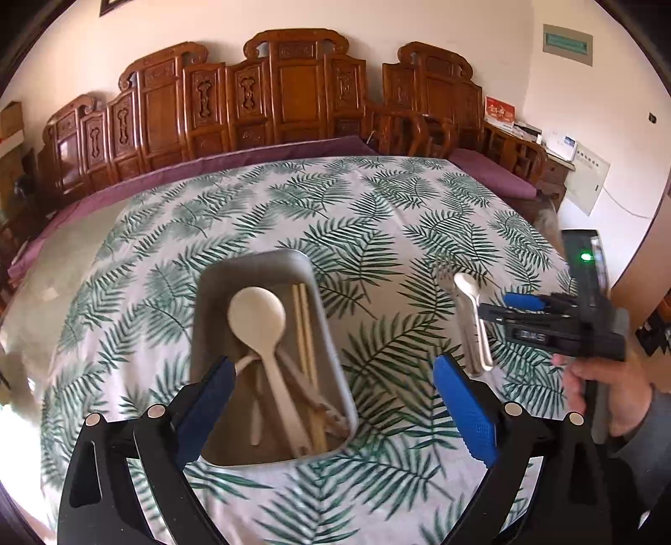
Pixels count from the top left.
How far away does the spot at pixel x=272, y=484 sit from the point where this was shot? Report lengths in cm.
16.1 centimeters
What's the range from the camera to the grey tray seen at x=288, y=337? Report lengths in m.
0.262 meters
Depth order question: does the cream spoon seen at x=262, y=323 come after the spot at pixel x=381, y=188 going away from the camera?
no
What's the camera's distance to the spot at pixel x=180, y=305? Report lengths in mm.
285 millimeters
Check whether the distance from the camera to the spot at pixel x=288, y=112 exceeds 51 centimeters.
yes
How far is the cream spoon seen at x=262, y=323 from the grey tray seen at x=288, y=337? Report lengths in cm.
3.4 centimeters
